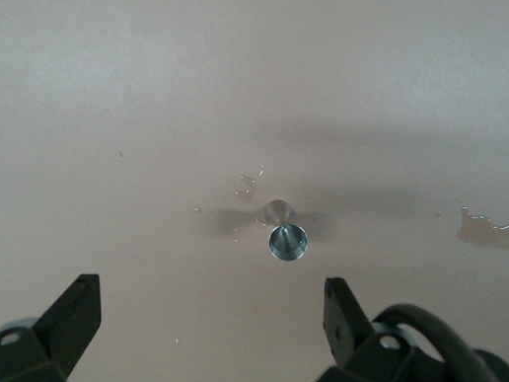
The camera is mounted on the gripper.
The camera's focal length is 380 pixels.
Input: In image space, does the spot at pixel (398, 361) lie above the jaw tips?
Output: no
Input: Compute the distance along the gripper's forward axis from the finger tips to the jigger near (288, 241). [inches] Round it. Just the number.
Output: 12
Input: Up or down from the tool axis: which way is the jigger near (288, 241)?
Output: down
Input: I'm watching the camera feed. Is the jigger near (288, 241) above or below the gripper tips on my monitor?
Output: above
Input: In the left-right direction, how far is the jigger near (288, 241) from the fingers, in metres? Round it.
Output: right by 0.07
